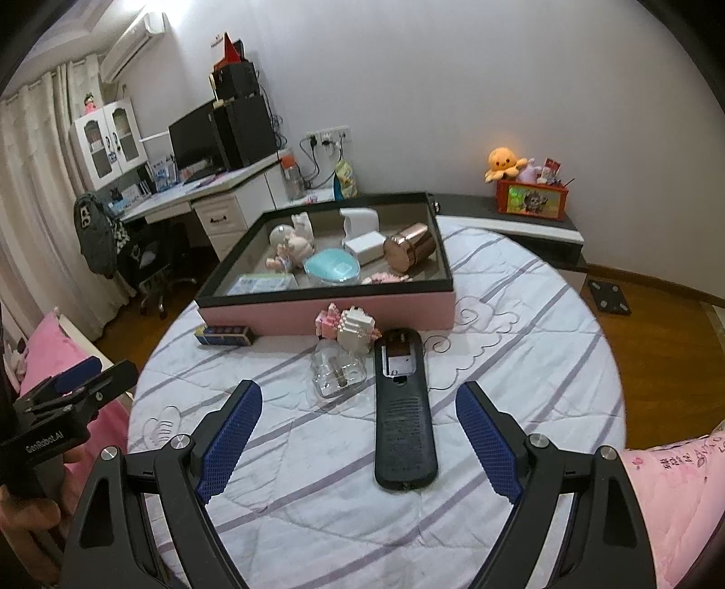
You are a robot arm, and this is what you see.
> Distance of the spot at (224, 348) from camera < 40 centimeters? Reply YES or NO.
YES
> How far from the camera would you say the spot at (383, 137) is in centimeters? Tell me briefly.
I'd say 118.4 centimeters.
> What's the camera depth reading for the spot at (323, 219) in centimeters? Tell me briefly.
43.6 centimeters from the camera.
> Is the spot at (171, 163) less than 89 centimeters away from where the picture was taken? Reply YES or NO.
NO
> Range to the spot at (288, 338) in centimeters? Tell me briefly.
The spot at (288, 338) sits about 29.3 centimeters away.
